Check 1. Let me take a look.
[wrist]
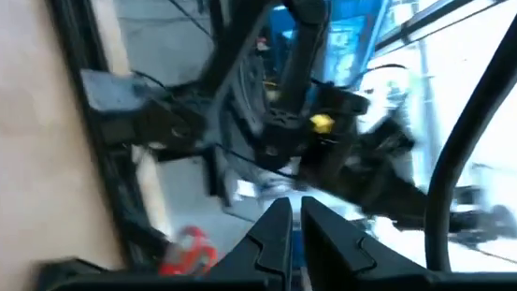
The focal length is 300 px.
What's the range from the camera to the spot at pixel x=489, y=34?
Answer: Roughly 2.839 m.
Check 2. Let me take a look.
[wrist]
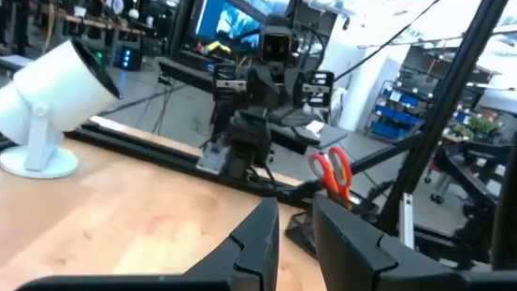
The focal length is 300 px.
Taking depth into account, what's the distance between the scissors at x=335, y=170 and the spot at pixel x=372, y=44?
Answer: 4.856 m
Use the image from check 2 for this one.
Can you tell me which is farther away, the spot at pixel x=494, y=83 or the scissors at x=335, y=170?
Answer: That's the spot at pixel x=494, y=83.
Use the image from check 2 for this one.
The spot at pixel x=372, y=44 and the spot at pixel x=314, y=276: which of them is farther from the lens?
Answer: The farther one is the spot at pixel x=372, y=44.
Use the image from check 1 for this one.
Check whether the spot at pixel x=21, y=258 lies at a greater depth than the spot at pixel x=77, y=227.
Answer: No.
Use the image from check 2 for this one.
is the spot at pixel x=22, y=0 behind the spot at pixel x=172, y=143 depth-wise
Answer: Yes.
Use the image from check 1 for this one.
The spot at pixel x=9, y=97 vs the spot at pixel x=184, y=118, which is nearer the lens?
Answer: It's the spot at pixel x=9, y=97.
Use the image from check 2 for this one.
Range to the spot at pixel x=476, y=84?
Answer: That's 4.587 m.
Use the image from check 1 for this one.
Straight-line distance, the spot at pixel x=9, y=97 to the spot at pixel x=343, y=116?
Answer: Looks like 0.364 m.
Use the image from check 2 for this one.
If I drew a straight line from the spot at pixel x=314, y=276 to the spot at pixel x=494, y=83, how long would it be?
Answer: Roughly 5.508 m.
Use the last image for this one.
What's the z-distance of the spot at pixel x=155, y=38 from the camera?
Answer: 4.844 m or so.
